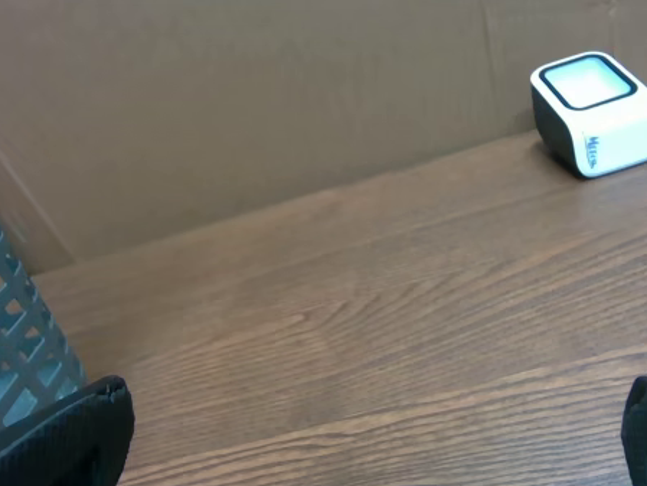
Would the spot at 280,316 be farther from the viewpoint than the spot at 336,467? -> Yep.
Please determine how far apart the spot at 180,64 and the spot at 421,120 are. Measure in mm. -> 296
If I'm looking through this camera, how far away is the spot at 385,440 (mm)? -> 280
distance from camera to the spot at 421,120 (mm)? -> 581
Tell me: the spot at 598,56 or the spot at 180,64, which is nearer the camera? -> spot at 598,56
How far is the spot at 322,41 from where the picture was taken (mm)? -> 541
